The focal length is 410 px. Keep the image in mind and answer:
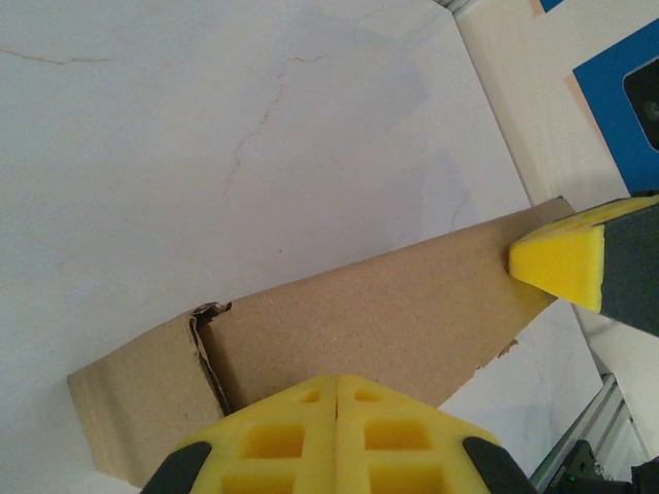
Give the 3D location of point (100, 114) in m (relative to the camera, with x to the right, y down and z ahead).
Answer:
(-0.146, -0.084, 0.255)

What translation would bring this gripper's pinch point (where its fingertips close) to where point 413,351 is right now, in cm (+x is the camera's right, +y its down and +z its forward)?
(2.5, -0.1, 3.6)

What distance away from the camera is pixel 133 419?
0.141 meters

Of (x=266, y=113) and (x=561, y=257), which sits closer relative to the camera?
(x=561, y=257)

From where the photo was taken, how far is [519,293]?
0.190 m

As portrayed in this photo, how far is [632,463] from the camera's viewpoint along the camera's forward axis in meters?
0.599

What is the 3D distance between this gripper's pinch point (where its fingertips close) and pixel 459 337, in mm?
71

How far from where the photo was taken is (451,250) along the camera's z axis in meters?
0.167

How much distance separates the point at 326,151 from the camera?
0.385 m

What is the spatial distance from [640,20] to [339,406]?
0.785 m

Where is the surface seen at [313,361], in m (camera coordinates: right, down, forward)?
(-0.004, 0.030, 0.105)

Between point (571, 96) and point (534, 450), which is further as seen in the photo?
point (571, 96)

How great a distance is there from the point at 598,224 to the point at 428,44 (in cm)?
55.9

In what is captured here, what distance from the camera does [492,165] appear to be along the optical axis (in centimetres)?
63.3

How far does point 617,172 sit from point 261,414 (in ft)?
2.454

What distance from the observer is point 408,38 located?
0.587 metres

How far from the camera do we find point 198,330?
0.097 m

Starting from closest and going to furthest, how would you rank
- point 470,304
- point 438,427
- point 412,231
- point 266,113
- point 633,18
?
point 438,427 < point 470,304 < point 266,113 < point 412,231 < point 633,18

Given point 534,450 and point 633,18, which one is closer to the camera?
point 534,450

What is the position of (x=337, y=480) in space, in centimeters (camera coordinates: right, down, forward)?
(0.1, 3.2, 5.5)

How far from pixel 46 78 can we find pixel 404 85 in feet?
1.341

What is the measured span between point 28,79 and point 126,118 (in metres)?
0.054

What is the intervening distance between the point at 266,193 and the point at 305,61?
0.574 ft

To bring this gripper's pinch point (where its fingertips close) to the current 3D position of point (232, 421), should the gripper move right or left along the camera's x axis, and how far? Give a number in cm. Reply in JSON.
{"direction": "left", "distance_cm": 1.9}

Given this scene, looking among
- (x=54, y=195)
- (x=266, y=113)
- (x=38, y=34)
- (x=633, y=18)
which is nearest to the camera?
(x=54, y=195)

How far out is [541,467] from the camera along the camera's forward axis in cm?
44.1

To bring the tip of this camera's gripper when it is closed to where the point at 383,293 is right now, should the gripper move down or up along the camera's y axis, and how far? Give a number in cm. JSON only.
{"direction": "up", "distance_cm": 1.9}
